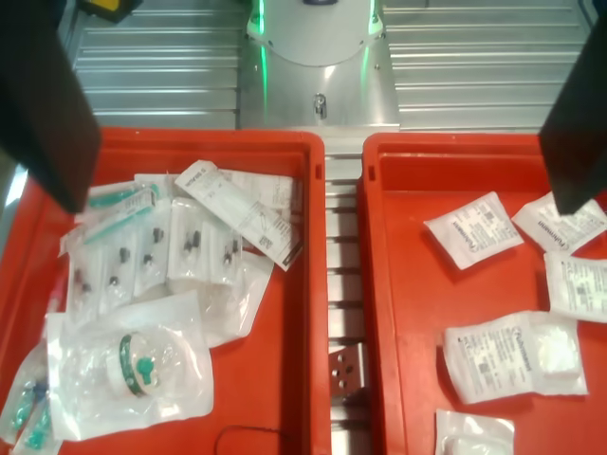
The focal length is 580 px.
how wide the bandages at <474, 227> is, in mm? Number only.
82
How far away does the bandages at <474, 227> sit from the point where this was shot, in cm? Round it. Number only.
62
